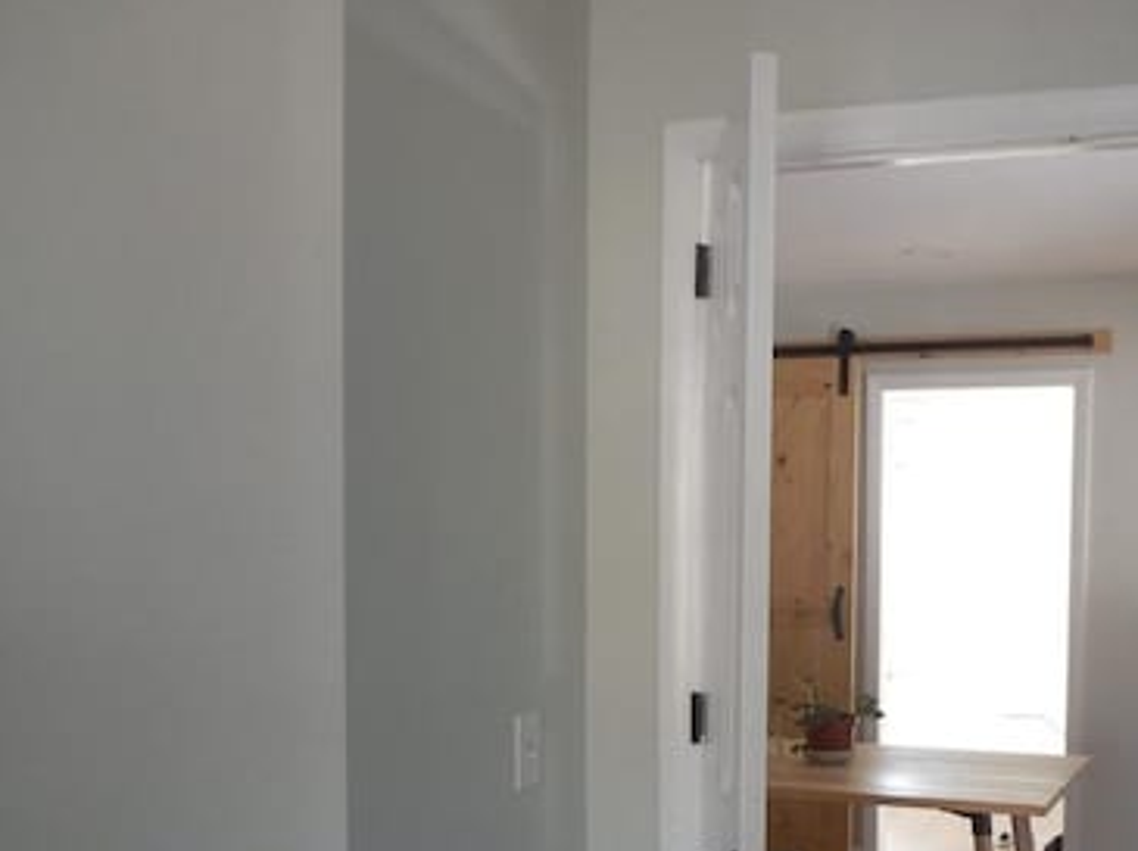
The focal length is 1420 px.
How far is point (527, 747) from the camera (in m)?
2.379
